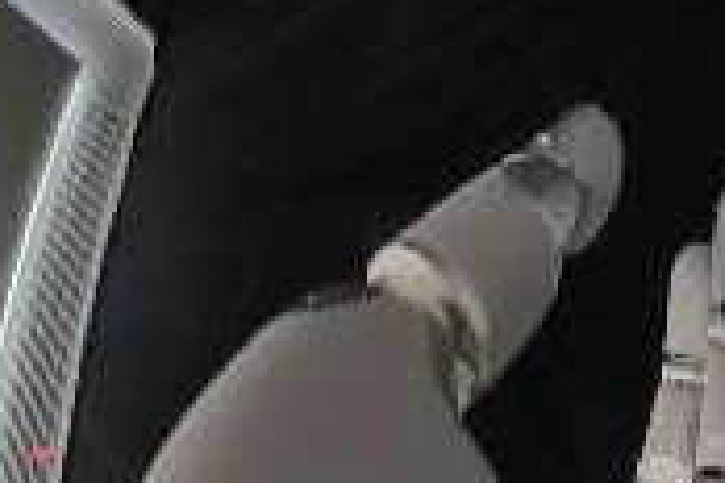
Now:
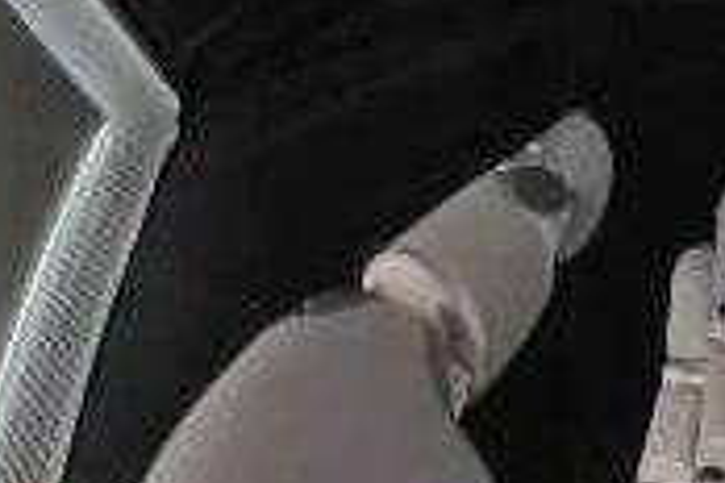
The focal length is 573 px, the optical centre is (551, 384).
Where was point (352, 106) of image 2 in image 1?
[327, 10]
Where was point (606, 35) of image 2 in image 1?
out of view
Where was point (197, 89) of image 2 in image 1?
[171, 21]
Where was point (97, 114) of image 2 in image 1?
[73, 64]
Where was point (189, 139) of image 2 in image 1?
[167, 72]
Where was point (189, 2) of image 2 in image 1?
out of view
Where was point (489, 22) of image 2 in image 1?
out of view
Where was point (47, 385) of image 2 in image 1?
[49, 340]
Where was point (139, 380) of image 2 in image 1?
[139, 317]
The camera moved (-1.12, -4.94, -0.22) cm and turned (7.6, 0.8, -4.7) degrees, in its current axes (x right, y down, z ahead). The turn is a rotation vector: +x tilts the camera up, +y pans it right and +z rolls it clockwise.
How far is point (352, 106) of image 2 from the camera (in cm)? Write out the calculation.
In image 1: (327, 10)
Lens distortion: too large to triangulate
Depth ≈ 117.9 cm
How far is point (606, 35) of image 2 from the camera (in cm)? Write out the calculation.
In image 1: out of view, so can't triangulate
Depth ≈ 100.7 cm
